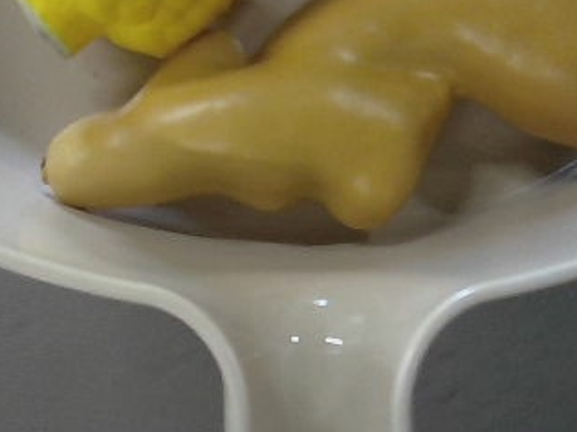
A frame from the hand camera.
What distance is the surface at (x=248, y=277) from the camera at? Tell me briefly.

Approximately 5.9 in.

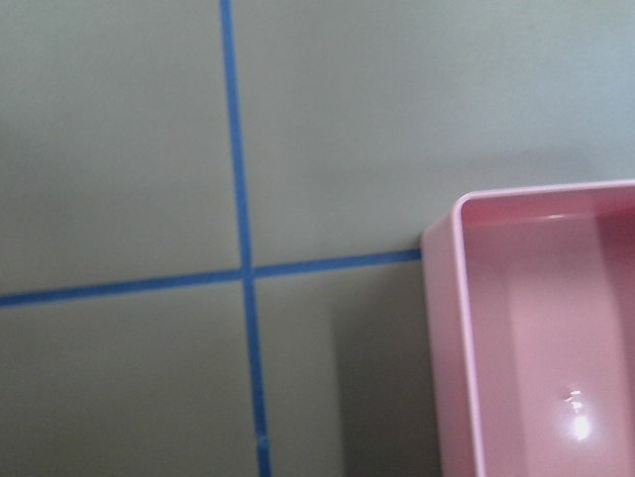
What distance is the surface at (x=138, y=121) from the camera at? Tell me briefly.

Approximately 15.6 in.

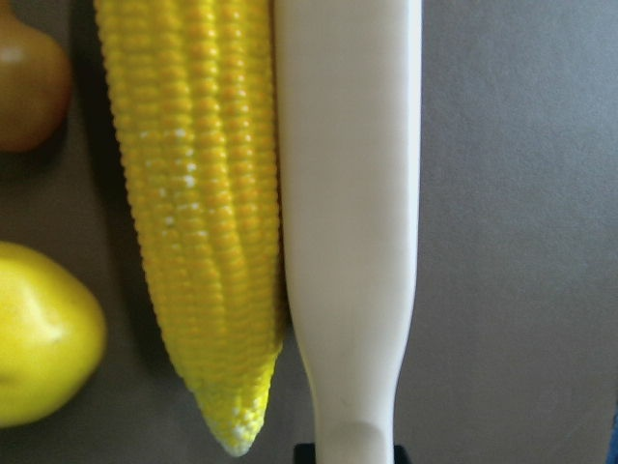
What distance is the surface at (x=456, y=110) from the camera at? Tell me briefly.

Approximately 7.5 in.

